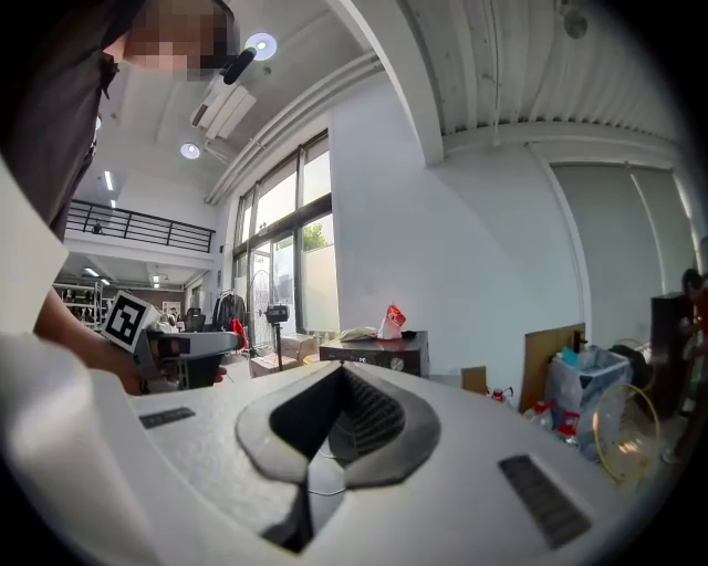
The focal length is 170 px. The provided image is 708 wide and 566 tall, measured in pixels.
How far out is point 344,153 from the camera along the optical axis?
6.496 ft

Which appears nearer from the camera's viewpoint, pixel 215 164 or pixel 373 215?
pixel 373 215

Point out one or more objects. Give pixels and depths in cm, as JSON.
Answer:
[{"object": "washing machine", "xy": [375, 356], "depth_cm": 78.5}]

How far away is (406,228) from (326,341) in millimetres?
1774

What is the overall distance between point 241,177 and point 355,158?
3.731m

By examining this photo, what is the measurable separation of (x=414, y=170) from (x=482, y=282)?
4.206ft

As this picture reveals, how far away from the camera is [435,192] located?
4.532ft

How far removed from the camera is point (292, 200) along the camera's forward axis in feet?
9.748

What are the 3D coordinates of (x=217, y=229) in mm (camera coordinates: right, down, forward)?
(-4063, -1600, 4235)

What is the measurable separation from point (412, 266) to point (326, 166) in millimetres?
2419

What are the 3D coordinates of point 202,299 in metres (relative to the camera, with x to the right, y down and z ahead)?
(-4.154, 0.511, 3.831)

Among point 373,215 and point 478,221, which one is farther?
point 373,215

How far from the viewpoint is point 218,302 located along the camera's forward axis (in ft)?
9.634

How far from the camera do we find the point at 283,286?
2807 millimetres

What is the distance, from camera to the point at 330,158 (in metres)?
2.111

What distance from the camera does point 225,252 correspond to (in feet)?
12.333

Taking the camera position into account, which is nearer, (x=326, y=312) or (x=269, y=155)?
(x=326, y=312)

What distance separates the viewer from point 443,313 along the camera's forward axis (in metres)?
1.297
